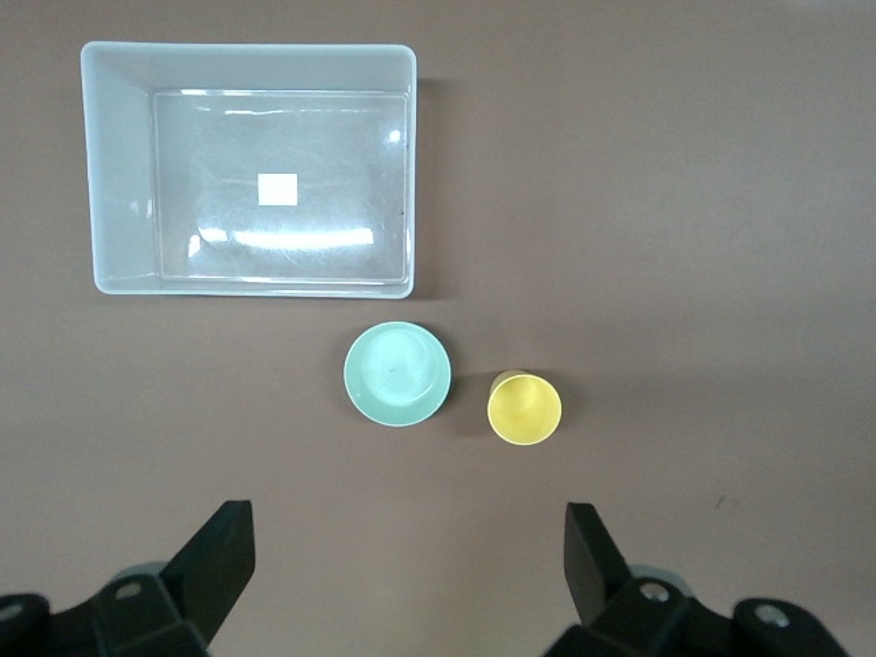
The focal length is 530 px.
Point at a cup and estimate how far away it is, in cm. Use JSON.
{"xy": [523, 408], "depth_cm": 60.5}
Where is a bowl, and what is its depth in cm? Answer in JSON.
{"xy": [398, 374], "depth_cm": 63.9}
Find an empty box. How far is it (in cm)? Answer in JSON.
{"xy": [117, 164], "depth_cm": 55.3}
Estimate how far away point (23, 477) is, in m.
0.654
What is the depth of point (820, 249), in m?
0.619
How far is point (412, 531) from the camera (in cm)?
66.2
